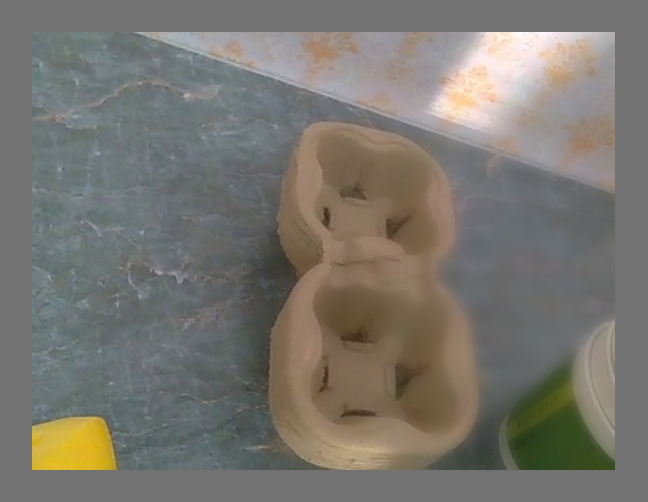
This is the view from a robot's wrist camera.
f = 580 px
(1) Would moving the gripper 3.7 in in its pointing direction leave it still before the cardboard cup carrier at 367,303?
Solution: yes
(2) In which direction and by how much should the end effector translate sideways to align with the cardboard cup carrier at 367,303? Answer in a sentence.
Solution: I'd say 0.3 in left.
